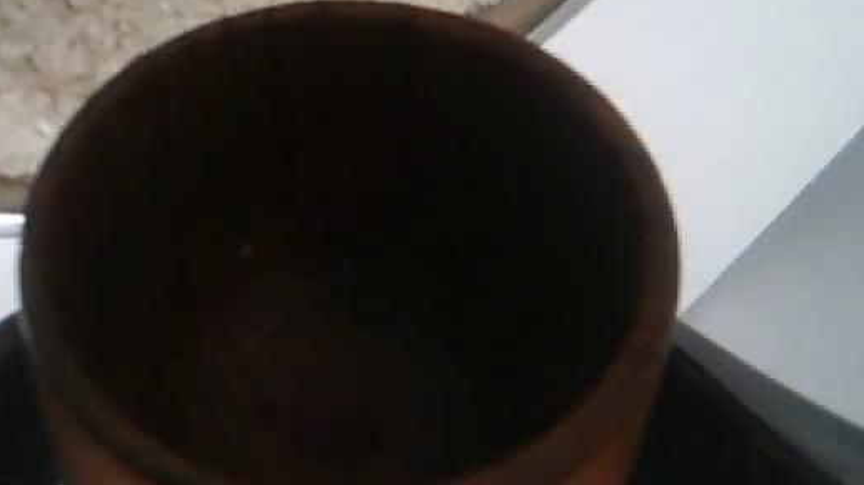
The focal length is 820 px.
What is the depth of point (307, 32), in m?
0.109
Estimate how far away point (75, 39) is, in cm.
14.5
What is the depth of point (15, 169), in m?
0.158
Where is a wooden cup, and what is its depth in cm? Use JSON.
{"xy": [347, 224], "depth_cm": 13.0}
